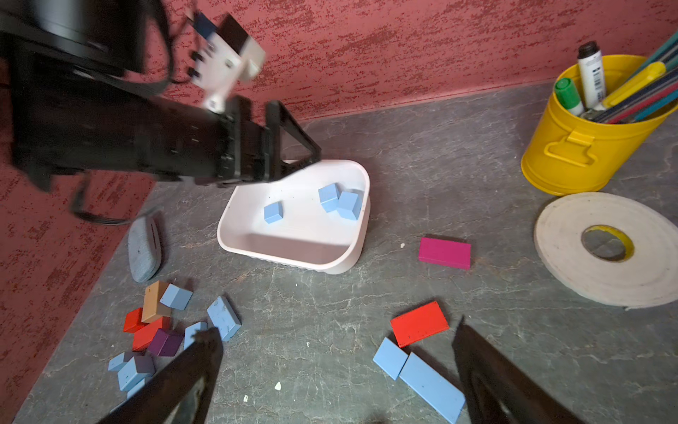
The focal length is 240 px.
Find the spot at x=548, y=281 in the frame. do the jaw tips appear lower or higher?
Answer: lower
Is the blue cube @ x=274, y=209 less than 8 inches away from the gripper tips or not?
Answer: no
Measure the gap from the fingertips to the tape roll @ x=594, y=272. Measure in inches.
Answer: approximately 12.5 inches
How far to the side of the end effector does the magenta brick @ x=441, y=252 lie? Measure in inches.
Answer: 5.4 inches right
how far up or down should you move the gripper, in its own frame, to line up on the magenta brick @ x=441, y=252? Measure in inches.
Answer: 3.8 inches down
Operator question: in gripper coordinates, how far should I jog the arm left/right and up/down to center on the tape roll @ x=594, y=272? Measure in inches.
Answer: 10.8 inches right, then 3.2 inches down
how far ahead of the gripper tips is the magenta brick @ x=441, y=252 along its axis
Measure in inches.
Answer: approximately 7.5 inches
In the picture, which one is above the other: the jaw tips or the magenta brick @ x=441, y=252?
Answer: the magenta brick @ x=441, y=252
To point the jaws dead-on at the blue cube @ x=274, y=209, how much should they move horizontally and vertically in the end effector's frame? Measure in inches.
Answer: 4.5 inches left, then 4.3 inches down
